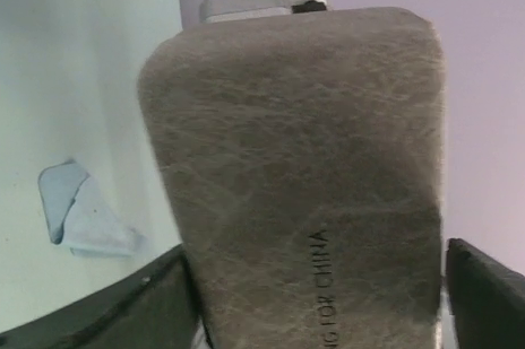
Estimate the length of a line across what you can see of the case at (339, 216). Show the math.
Physical size: about 6.3 cm
Endpoints: (174, 216), (441, 216)
Apparent size = 441 - 174 = 267 px
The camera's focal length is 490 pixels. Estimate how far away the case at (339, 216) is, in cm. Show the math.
Distance from the camera = focal length * physical size / apparent size = 490 * 6.3 / 267 = 11.6 cm
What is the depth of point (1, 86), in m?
0.344
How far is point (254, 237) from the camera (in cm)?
11.7
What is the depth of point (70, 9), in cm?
43.4
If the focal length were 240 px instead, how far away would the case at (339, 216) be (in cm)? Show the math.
Distance from the camera = focal length * physical size / apparent size = 240 * 6.3 / 267 = 5.7 cm
